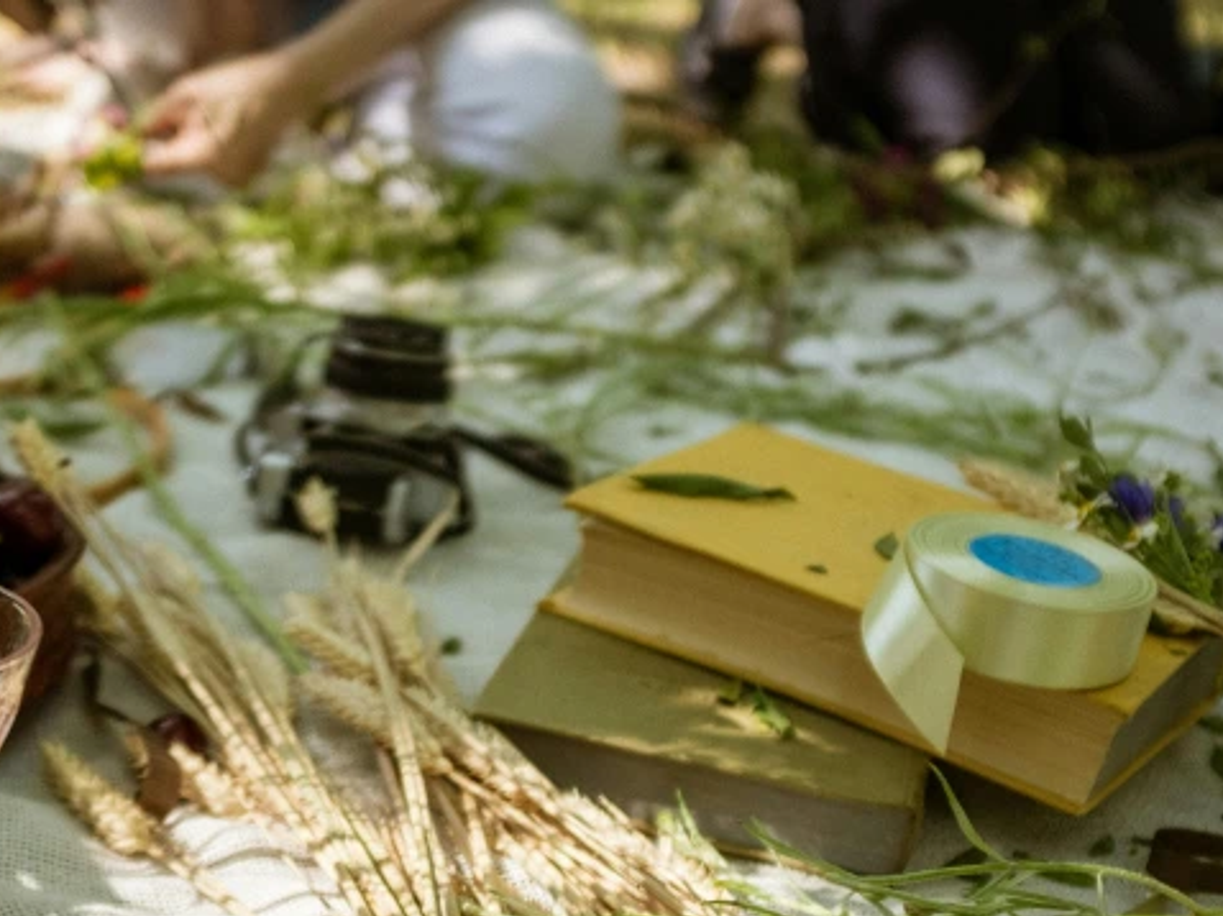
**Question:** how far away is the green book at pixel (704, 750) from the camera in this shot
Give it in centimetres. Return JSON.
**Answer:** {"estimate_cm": 90.4}

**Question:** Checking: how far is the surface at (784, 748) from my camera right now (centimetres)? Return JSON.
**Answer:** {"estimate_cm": 90.9}

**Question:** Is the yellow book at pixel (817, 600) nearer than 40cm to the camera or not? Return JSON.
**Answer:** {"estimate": false}

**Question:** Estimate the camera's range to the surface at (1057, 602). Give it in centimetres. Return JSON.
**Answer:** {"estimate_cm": 85.8}

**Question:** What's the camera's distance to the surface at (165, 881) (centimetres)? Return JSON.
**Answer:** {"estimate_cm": 89.3}

